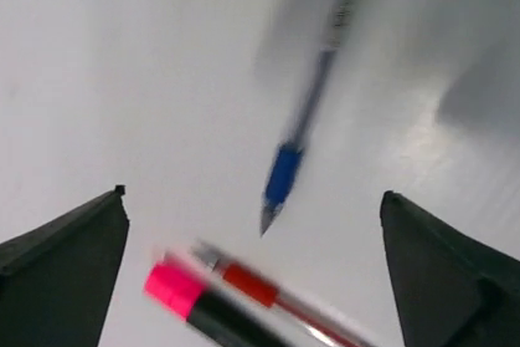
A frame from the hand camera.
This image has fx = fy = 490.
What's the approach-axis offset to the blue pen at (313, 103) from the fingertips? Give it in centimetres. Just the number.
5.5
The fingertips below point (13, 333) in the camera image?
no
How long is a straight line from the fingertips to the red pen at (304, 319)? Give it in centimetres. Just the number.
12.2
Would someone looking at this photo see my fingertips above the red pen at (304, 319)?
yes
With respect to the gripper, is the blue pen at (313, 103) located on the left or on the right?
right
